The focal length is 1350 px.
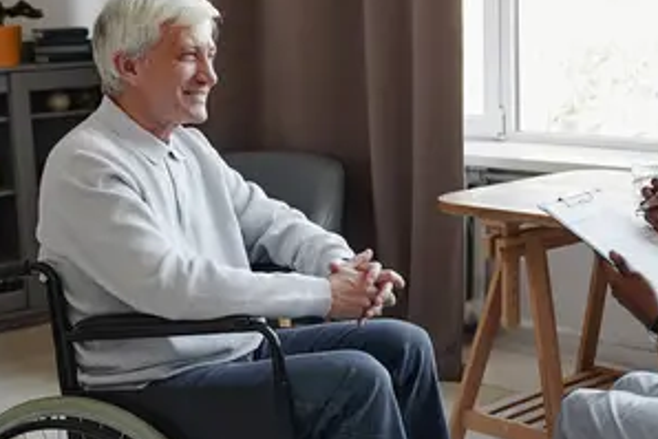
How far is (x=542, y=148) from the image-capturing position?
13.1 feet

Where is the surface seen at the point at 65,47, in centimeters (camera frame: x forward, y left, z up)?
(468, 90, 59)

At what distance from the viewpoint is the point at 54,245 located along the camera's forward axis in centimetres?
208

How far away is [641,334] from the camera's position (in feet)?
11.9

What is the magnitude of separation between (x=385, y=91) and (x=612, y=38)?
676 mm

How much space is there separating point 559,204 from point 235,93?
2.09m

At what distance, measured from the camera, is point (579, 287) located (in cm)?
374

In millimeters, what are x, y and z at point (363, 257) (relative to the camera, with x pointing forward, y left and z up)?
(2170, -55, -61)

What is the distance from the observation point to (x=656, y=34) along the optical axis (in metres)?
3.79

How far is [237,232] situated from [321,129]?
1.83m

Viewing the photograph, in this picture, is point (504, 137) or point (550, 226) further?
point (504, 137)

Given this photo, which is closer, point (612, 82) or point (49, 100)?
point (612, 82)

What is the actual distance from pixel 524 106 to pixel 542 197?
128 cm

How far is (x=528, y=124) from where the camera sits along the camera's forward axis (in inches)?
164

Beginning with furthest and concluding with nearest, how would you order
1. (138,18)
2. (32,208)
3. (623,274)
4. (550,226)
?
(32,208)
(550,226)
(138,18)
(623,274)

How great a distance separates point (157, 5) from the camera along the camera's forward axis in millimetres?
2188

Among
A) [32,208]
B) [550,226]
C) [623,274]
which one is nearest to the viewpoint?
[623,274]

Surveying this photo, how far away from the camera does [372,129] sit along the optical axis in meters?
3.88

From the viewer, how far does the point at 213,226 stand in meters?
2.30

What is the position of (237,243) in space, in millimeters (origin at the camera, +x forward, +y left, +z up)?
(2327, 158, -42)

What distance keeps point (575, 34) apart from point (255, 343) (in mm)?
2082

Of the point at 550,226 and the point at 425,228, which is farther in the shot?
the point at 425,228

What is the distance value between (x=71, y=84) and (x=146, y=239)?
2846 mm
